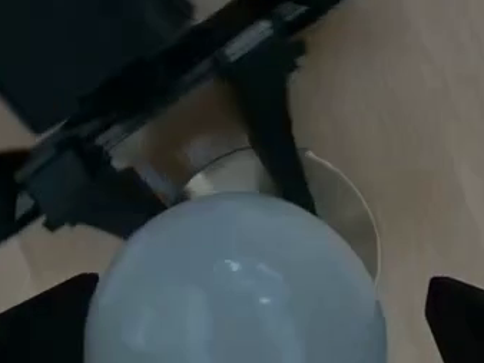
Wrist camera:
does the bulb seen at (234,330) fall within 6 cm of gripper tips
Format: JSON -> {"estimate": true}
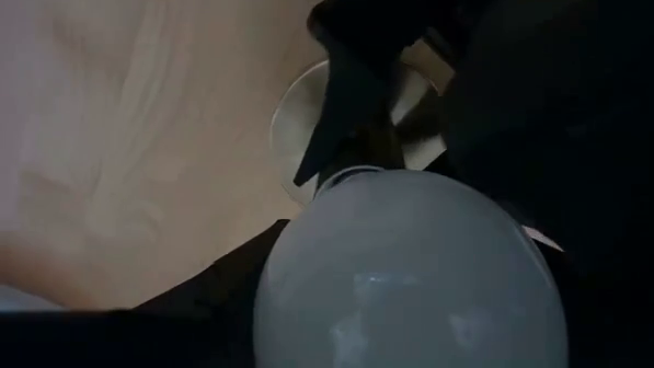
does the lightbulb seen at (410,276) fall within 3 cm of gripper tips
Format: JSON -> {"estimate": false}
